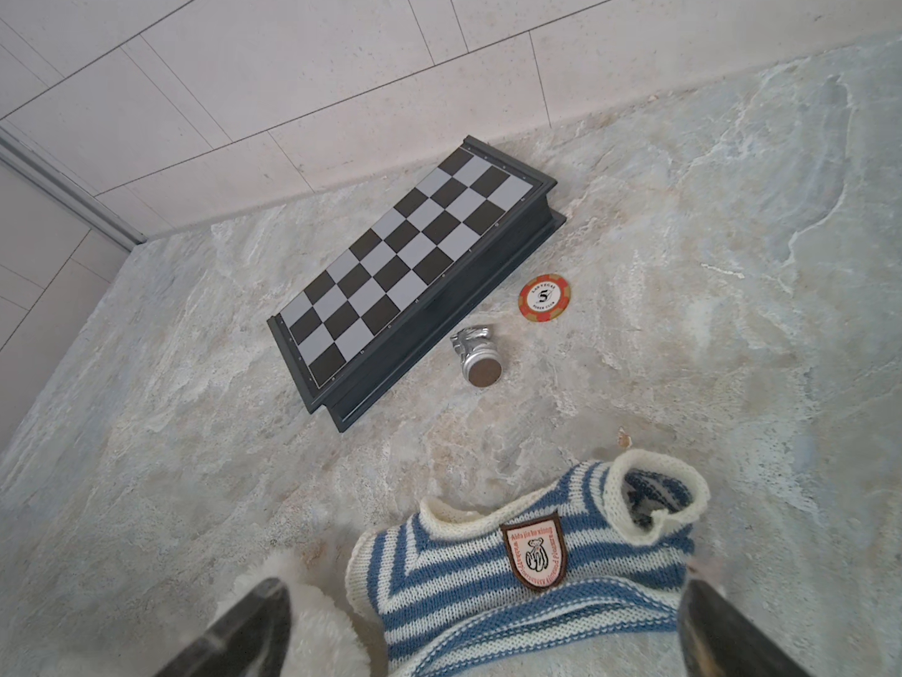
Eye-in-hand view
Is the chessboard near (410, 266) on the gripper's line, within 22 millimeters? Return a boolean.
False
Compute the distance along the gripper's forward axis from the finger tips to the shirt near (449, 564).
108 millimeters.
Is the closest approach of the TCP's axis to the shirt near (449, 564) within 50 millimeters? Return a boolean.
False
